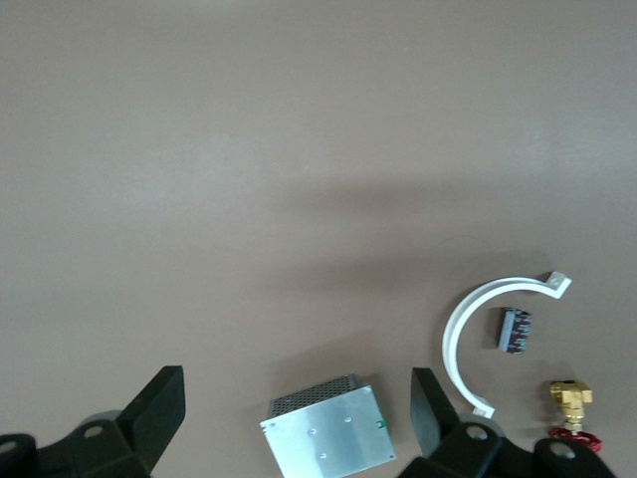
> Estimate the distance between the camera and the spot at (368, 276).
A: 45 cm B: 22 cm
A: 45 cm
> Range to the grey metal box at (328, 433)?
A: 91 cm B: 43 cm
B: 43 cm
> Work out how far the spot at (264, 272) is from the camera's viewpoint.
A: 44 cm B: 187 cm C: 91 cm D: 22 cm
A: 44 cm
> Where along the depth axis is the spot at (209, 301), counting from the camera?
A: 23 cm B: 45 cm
B: 45 cm
